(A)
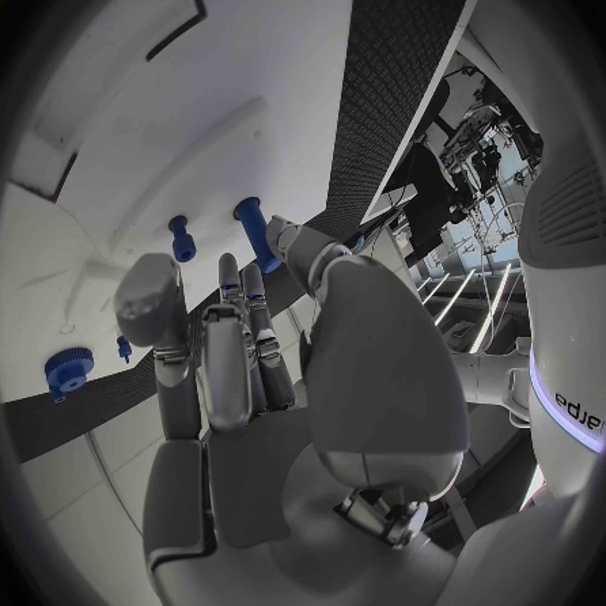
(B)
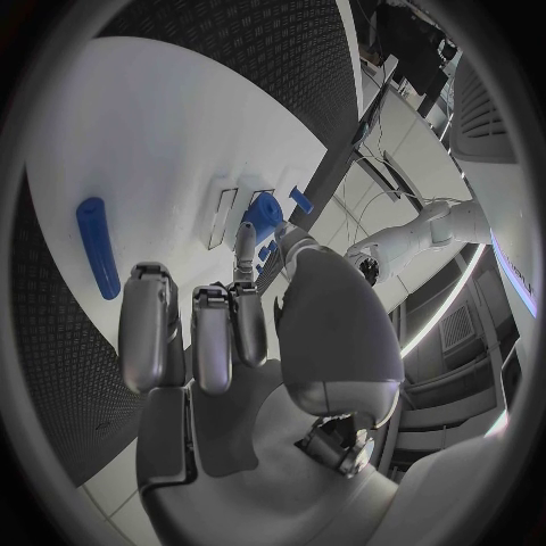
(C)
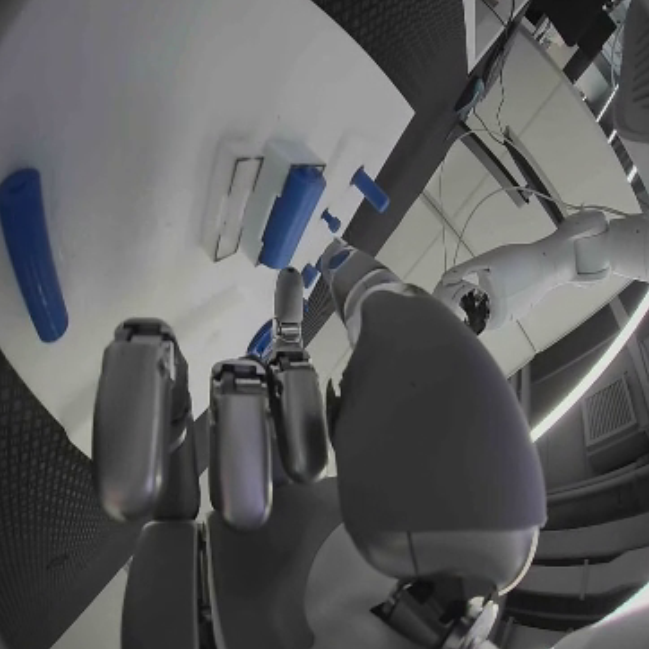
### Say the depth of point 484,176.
about 108.8 cm

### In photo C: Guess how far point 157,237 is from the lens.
about 9.8 cm

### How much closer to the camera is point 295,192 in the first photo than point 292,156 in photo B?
3.0 cm

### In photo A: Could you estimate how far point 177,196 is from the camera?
about 7.9 cm

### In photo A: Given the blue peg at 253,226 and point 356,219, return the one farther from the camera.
point 356,219

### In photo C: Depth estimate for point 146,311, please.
about 11.8 cm

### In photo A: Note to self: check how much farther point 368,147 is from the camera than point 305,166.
about 2.9 cm

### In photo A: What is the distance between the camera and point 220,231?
about 13.2 cm

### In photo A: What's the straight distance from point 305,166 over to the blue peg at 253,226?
about 6.1 cm

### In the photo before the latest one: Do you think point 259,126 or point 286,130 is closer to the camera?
point 259,126

